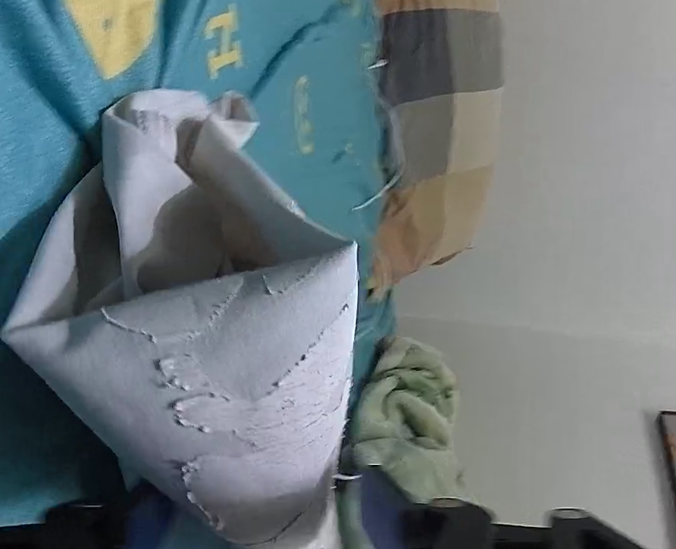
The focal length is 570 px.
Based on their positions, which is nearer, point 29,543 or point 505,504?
point 29,543

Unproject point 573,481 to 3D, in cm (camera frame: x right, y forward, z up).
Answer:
(57.5, 121.1, -46.9)

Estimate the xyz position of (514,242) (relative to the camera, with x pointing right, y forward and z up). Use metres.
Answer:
(0.488, 1.517, 0.096)

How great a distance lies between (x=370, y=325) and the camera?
3.549 ft

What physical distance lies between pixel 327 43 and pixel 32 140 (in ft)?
1.620

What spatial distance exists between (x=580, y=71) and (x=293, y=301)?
4.457 ft

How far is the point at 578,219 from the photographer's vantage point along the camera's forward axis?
4.729 feet

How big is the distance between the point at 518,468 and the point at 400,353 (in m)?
0.452

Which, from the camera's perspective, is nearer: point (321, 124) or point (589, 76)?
point (321, 124)

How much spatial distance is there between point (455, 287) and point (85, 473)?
151.1 centimetres

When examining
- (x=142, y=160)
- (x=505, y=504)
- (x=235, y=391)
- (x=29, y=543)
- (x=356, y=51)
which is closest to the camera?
(x=29, y=543)

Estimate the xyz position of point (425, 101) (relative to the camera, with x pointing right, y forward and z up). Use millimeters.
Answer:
(171, 1045, 332)

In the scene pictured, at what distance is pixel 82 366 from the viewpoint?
0.117 metres

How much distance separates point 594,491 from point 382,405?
63.6cm

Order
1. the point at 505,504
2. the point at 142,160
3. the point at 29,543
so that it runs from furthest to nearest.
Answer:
the point at 505,504
the point at 142,160
the point at 29,543

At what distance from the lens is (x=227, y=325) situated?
12.3 centimetres

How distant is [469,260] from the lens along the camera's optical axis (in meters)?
1.573

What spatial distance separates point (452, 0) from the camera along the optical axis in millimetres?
991

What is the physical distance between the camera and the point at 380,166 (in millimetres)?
992

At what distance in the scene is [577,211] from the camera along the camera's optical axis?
143.3cm

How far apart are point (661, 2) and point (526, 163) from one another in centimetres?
57.2

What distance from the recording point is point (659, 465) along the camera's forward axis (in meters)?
1.222

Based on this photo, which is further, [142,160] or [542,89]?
[542,89]
